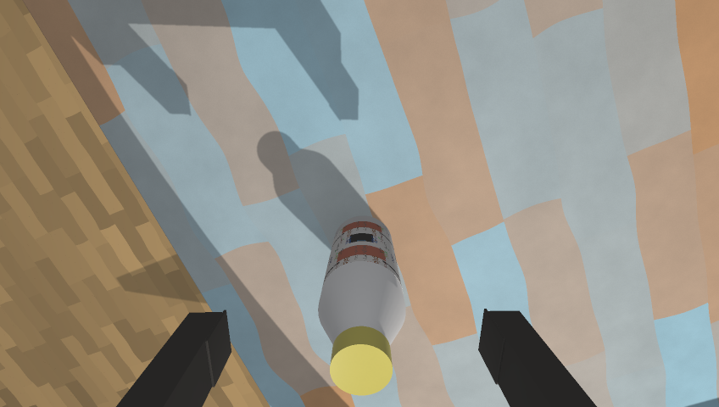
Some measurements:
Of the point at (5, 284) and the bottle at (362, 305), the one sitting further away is the point at (5, 284).
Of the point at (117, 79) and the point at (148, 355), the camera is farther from the point at (148, 355).
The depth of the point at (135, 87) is 26.4 cm.
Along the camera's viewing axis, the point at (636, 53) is 25.1 cm out.
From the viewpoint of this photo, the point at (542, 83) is 25.8 cm away.
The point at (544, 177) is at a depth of 28.0 cm.
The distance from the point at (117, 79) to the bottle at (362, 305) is 26.6 cm.
